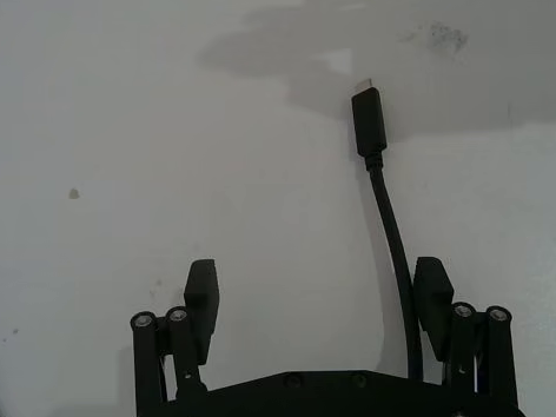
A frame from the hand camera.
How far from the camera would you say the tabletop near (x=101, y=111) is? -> 23.7 centimetres
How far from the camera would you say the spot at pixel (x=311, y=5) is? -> 24.0 centimetres
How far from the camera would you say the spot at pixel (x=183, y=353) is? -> 13.4 centimetres
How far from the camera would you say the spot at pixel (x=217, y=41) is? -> 24.1 centimetres
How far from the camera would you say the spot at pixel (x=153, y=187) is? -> 21.6 centimetres
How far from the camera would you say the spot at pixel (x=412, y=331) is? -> 16.5 centimetres
